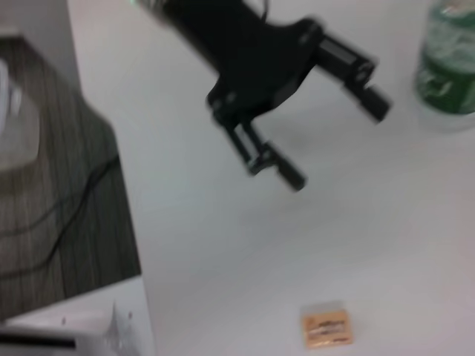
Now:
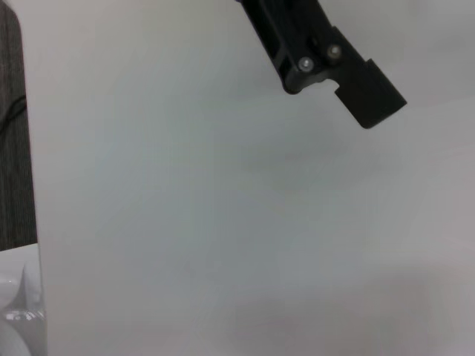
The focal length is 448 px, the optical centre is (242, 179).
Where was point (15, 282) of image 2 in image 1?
[107, 315]
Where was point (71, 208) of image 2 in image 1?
[156, 229]
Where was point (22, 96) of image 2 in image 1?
[98, 166]
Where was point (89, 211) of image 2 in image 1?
[166, 229]
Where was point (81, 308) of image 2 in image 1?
[167, 284]
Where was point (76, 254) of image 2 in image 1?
[161, 254]
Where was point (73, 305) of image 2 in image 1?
[163, 283]
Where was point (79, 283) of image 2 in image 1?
[165, 270]
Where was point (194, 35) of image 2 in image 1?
hidden
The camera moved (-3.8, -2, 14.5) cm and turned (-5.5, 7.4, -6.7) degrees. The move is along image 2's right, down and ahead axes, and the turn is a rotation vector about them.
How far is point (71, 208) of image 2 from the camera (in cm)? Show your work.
Match in image 1: (156, 229)
Lens distortion: small
Corrected for the turn = (156, 229) rotated by (5.5, -7.4, 6.7) degrees = (92, 173)
Disparity in y = 173 - 208 = -35 px
Pixels from centre = 173 - 179 = -6 px
Depth = (focal length * move down - pixels from centre * move ahead) / disparity = (448 * (-2) - (-6) * 14.5) / (-35) = (-896 - (-87)) / (-35) = -809 / (-35) = 23.1 cm
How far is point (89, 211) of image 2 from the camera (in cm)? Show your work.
Match in image 1: (166, 229)
Lens distortion: small
Corrected for the turn = (166, 229) rotated by (5.5, -7.4, 6.7) degrees = (102, 174)
Disparity in y = 174 - 211 = -37 px
Pixels from centre = 174 - 179 = -5 px
Depth = (focal length * move down - pixels from centre * move ahead) / disparity = (448 * (-2) - (-5) * 14.5) / (-37) = (-896 - (-72.5)) / (-37) = -823.5 / (-37) = 22.3 cm
